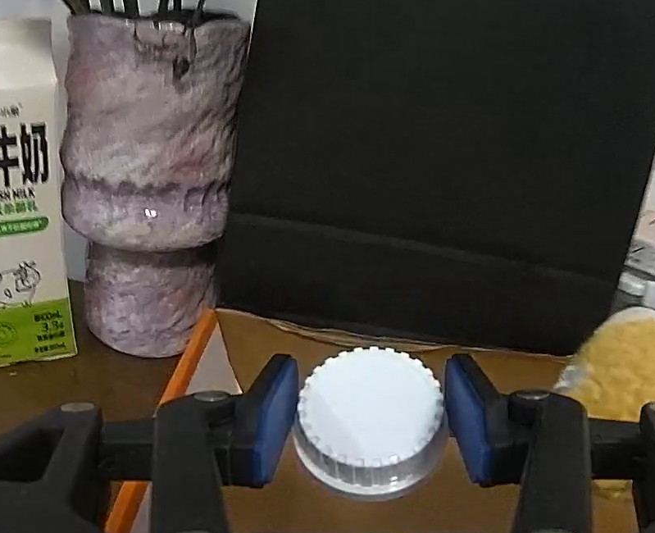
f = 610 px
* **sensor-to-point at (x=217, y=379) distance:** 36 cm.
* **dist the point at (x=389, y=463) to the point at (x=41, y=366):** 36 cm.
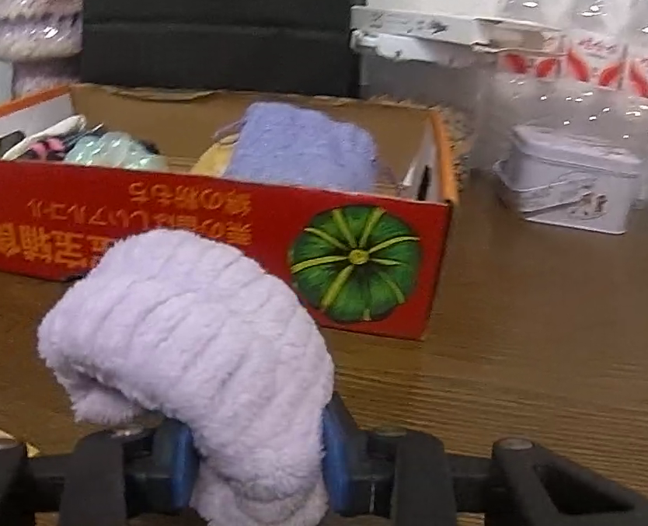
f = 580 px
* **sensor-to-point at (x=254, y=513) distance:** 12 cm.
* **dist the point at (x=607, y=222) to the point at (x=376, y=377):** 29 cm.
